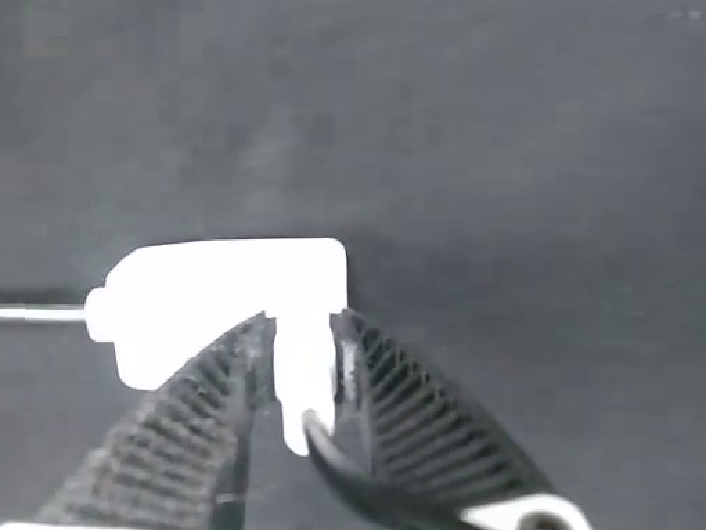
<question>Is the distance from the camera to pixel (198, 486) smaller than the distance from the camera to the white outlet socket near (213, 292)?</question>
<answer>Yep.</answer>
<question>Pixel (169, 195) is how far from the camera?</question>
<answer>15.7 centimeters.</answer>
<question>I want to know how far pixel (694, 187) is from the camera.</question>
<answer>14.9 centimeters.</answer>
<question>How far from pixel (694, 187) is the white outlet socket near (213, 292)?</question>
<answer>12.0 centimeters.</answer>
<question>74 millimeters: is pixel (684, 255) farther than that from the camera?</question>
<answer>Yep.</answer>
